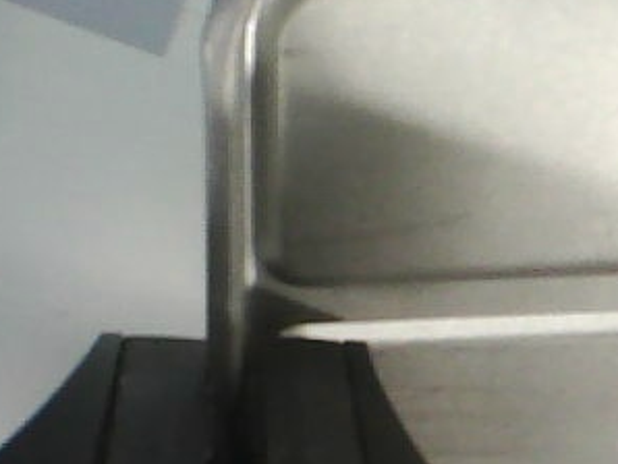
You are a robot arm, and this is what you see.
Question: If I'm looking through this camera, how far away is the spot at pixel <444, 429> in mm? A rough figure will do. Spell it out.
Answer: One hundred forty-four millimetres.

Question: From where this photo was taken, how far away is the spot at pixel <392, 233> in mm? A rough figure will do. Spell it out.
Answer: One hundred twenty-nine millimetres.

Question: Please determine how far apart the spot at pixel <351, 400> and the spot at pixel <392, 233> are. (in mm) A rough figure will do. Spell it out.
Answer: Thirty-six millimetres.

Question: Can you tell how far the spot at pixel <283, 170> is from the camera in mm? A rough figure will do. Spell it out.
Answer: One hundred twenty-four millimetres.

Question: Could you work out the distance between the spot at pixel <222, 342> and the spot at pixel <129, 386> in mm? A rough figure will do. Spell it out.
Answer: Twelve millimetres.

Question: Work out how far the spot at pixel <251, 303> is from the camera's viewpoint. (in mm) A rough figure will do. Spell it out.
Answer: One hundred sixteen millimetres.

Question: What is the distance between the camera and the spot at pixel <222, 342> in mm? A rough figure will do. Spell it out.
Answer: One hundred eight millimetres.

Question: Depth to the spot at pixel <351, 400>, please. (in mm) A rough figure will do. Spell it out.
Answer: Ninety-eight millimetres.

